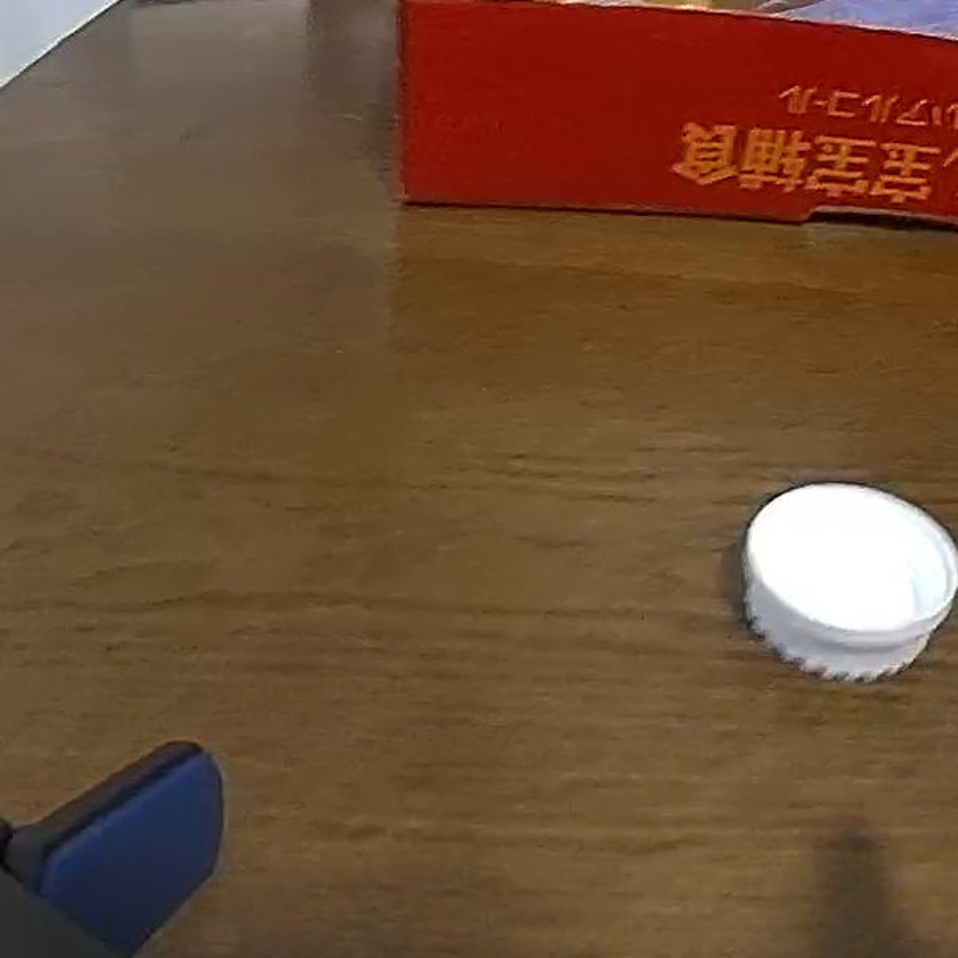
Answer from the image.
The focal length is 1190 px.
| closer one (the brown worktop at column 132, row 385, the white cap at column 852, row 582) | The white cap. |
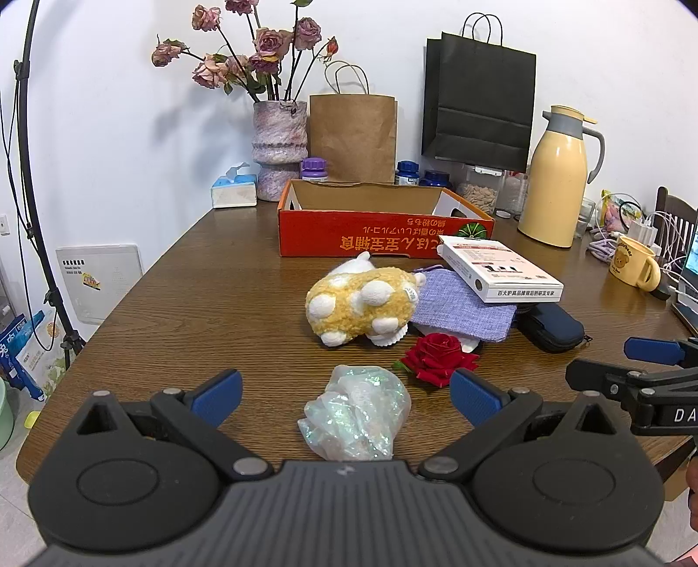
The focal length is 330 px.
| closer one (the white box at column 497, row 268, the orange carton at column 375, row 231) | The white box. |
